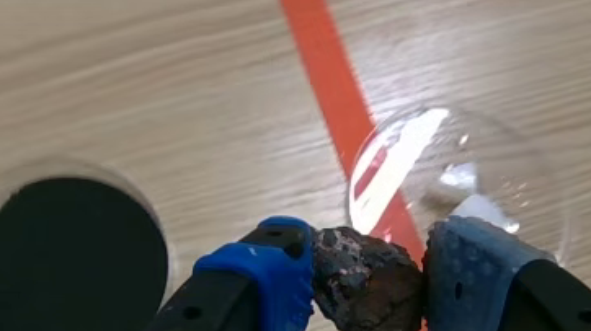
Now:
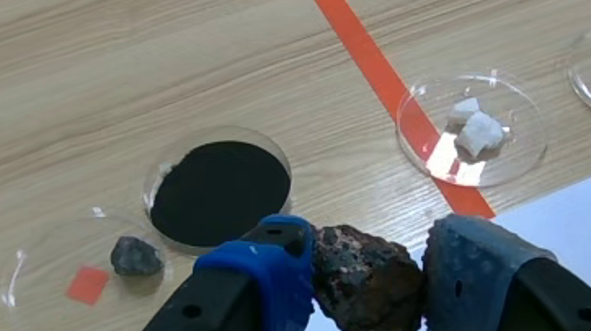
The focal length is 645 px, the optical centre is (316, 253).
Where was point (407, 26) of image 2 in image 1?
[388, 6]
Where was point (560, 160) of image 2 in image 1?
hidden
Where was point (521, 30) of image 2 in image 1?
[556, 40]
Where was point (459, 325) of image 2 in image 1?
on the gripper
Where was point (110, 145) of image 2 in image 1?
out of view
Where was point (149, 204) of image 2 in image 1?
out of view
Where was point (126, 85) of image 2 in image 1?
out of view
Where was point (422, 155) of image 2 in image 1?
hidden
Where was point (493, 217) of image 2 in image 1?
out of view
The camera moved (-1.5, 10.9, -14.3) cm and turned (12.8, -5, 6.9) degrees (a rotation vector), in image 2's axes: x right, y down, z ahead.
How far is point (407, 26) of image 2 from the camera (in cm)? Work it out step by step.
Same point in image 1: (388, 6)
Lens distortion: small
Corrected for the turn = (388, 6) rotated by (-12.8, 5, -6.9) degrees = (419, 149)
Shift in y = 149 - 26 = 123 px
Pixels from centre = 149 - 253 = -104 px
Depth = (focal length · move down - pixels from centre · move ahead) / shift = (645 · 10.9 - (-104) · (-14.3)) / 123 = (7030.5 - 1487.2) / 123 = 5543.3 / 123 = 45.1 cm
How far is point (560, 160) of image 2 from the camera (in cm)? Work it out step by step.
Same point in image 1: hidden, so can't triangulate
Depth ≈ 38.2 cm
